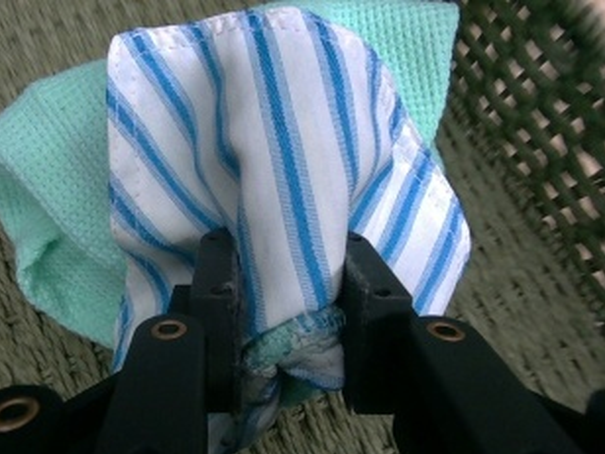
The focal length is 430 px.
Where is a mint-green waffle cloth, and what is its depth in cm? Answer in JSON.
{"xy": [34, 160], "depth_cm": 10.7}
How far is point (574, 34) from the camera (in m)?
0.13
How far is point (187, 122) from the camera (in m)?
0.10
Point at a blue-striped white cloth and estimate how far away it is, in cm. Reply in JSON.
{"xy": [268, 146], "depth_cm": 8.4}
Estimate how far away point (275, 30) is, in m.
0.09
